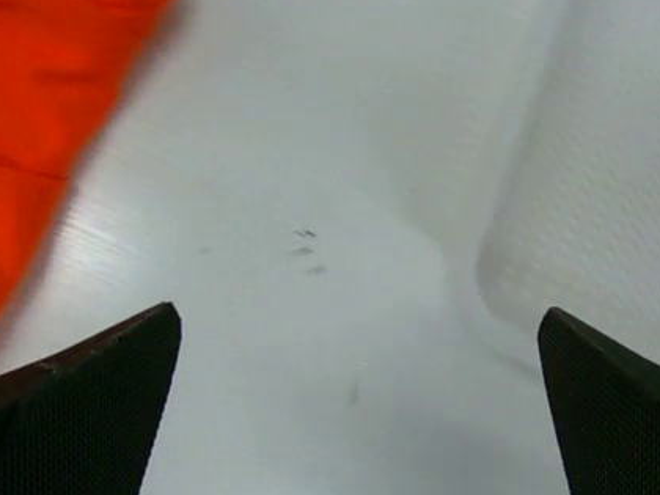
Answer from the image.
Q1. How much reach is still needed along the approach axis to get level with the orange fabric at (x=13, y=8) (inches)? Format: JSON
A1. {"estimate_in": 8.5}

Q2. In order to align with the orange fabric, should the arm translate left or right? Format: JSON
A2. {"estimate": "left"}

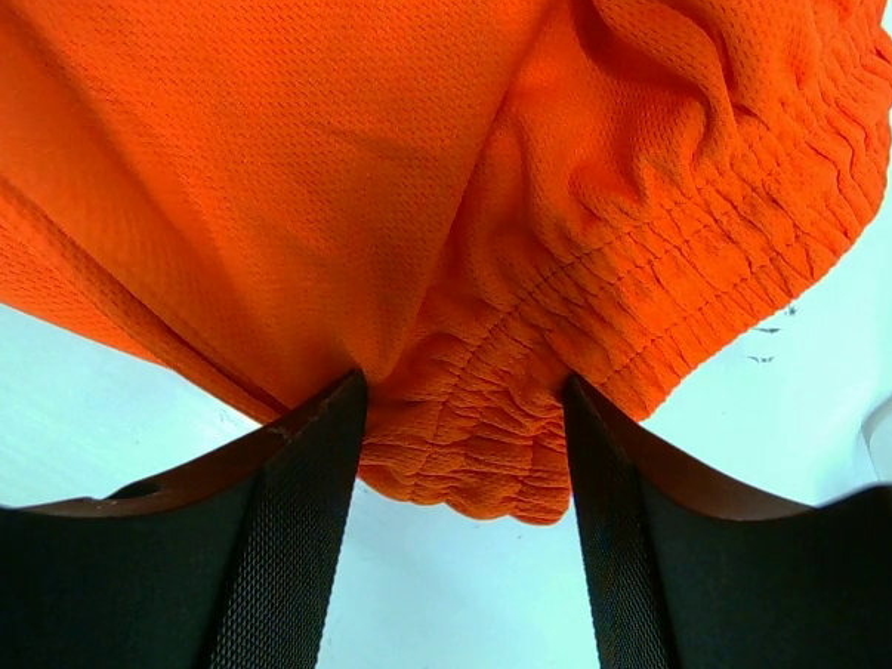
Q3. How much reach is still needed along the approach axis to get level with the orange fabric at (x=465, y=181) (inches)? Format: JSON
A3. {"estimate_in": 0.9}

